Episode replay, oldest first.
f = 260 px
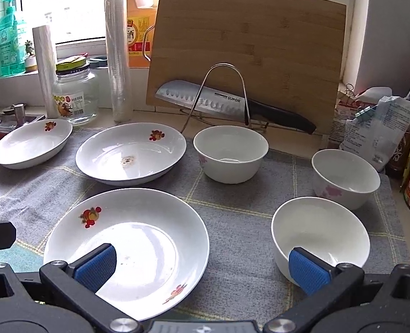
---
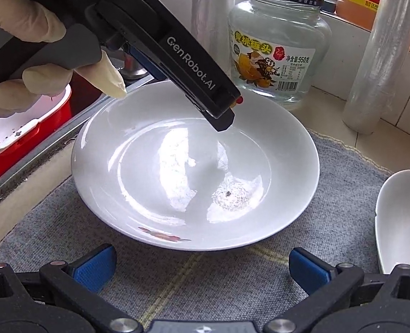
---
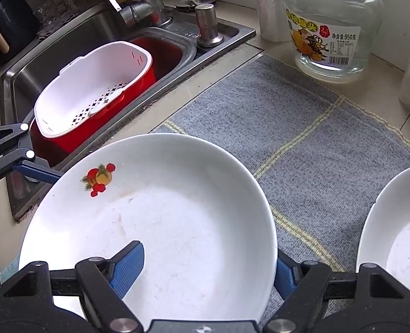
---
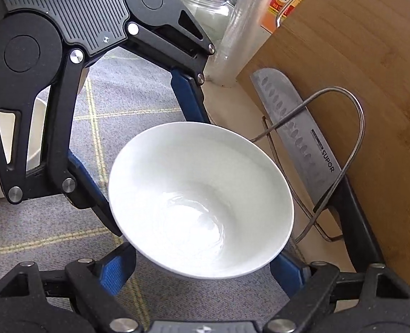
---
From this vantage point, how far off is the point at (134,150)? The point at (134,150) sits 16 cm from the camera.
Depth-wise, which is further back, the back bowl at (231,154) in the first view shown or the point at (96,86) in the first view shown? Looking at the back bowl at (231,154) in the first view shown and the point at (96,86) in the first view shown, the one further back is the point at (96,86) in the first view shown.
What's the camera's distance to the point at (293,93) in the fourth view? In camera coordinates, the point at (293,93) in the fourth view has a depth of 27 cm.
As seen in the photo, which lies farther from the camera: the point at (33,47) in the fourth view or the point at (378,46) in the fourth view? Between the point at (378,46) in the fourth view and the point at (33,47) in the fourth view, the one that lies farther from the camera is the point at (378,46) in the fourth view.
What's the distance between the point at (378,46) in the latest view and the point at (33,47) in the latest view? Between the point at (378,46) in the latest view and the point at (33,47) in the latest view, the distance is 28 cm.
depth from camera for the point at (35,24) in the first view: The camera is separated from the point at (35,24) in the first view by 72 cm.
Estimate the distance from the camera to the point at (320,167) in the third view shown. The range from the camera to the point at (320,167) in the third view shown is 22 cm.
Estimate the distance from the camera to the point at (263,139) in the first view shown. The picture puts the point at (263,139) in the first view shown at a depth of 40 cm.
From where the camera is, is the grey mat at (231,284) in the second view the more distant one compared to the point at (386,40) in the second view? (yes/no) no
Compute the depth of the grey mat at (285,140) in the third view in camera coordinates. The camera sees the grey mat at (285,140) in the third view at a depth of 25 cm.
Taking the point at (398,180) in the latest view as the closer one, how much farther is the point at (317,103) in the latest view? The point at (317,103) in the latest view is more remote from the camera than the point at (398,180) in the latest view by 6 cm.
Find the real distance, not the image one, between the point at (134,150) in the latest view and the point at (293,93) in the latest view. The distance from the point at (134,150) in the latest view to the point at (293,93) in the latest view is 19 cm.
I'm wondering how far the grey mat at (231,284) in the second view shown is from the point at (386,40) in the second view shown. The direct distance between the point at (386,40) in the second view shown and the grey mat at (231,284) in the second view shown works out to 27 cm.
